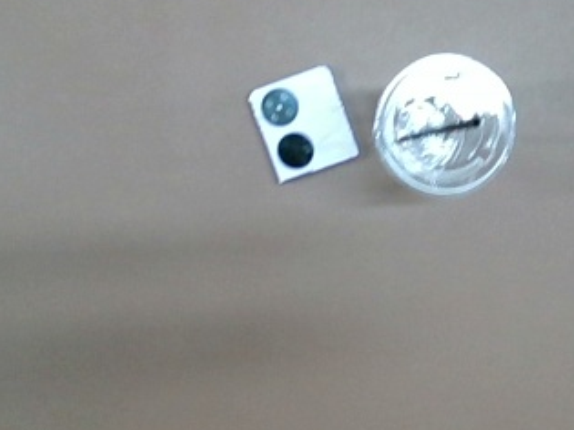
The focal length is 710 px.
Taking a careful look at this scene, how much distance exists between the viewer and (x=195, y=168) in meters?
0.64

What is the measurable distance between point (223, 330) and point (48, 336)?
16.1 cm

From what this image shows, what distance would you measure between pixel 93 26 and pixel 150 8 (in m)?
0.05

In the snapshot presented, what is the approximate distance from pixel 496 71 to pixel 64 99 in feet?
1.26

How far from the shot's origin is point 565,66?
0.61m

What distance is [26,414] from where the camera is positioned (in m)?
0.68

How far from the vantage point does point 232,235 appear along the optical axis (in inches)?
25.39

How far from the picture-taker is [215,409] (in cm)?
66.6

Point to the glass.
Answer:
(443, 124)

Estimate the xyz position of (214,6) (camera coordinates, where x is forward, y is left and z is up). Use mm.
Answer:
(622, 63, 182)

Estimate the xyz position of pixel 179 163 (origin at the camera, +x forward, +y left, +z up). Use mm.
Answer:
(640, 95, 46)

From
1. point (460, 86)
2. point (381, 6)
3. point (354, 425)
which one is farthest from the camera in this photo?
point (354, 425)

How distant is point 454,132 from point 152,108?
0.927ft

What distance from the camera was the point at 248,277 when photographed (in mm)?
648

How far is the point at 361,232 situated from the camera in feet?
2.09

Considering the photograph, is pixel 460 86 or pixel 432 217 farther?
pixel 432 217

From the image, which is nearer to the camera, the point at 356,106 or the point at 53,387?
the point at 356,106

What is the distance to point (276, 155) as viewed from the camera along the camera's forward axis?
0.63 meters
